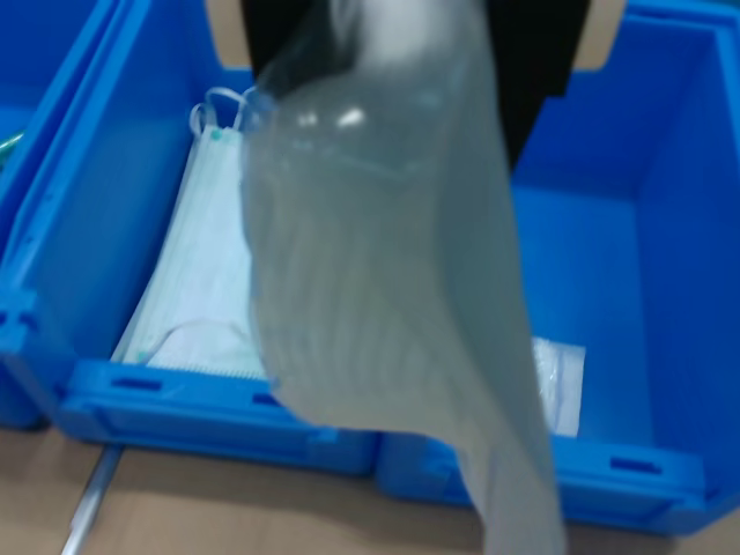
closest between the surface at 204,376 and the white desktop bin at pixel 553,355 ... white desktop bin not visible
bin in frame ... yes
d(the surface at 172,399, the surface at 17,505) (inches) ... 4
